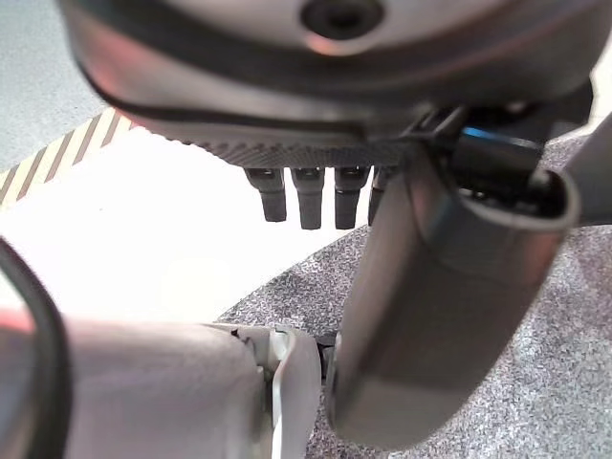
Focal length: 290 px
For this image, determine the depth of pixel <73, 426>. 7.8 centimeters from the camera.
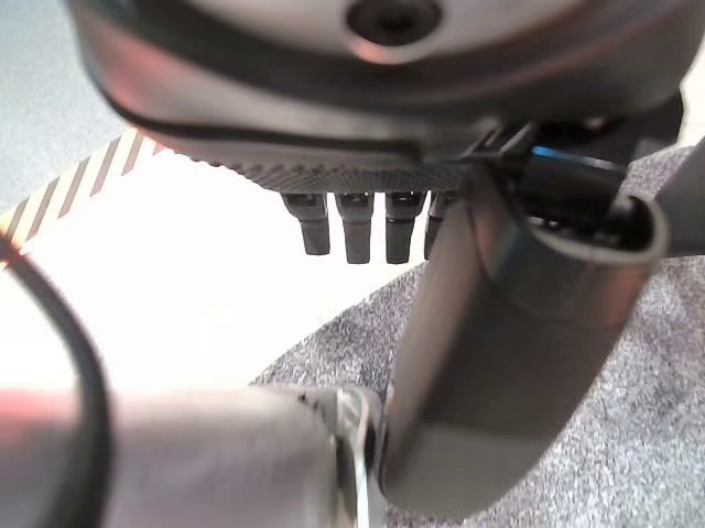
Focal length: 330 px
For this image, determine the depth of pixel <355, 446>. 14.7 centimeters from the camera.
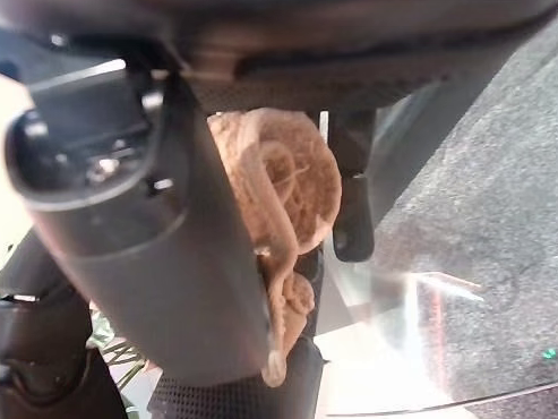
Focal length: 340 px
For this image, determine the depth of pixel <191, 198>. 6.2 centimeters from the camera.
